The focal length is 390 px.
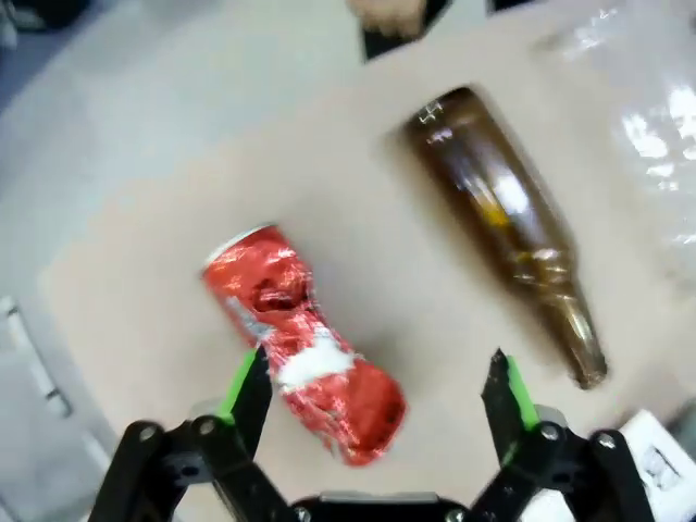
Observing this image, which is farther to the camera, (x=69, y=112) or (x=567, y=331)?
(x=69, y=112)

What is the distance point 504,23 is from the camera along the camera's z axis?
0.764 ft

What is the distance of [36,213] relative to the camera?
1.108m

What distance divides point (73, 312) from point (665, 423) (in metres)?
0.486

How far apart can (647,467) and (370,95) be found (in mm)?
327

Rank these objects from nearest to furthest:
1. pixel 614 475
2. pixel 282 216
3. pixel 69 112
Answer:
pixel 614 475, pixel 282 216, pixel 69 112

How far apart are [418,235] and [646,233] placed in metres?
0.185

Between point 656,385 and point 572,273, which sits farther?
point 656,385

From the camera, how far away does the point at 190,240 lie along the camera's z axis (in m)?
0.232

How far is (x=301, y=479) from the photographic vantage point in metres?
0.239

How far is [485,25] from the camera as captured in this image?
23.3 centimetres

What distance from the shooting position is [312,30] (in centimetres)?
110.5

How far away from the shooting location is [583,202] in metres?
0.237

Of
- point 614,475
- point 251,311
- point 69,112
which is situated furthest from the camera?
point 69,112

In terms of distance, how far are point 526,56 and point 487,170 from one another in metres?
0.127

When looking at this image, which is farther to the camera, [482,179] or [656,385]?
[656,385]

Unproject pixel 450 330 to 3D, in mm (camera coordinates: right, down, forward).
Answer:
(64, 39, 237)

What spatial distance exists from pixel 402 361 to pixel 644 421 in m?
0.202

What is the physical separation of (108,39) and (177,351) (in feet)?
4.787

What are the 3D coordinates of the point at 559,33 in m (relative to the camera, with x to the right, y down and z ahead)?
(0.162, -0.179, 0.234)

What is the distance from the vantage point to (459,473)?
24.1 cm

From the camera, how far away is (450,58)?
0.233m

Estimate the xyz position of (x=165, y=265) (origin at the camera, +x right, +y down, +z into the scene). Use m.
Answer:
(-0.116, -0.001, 0.233)
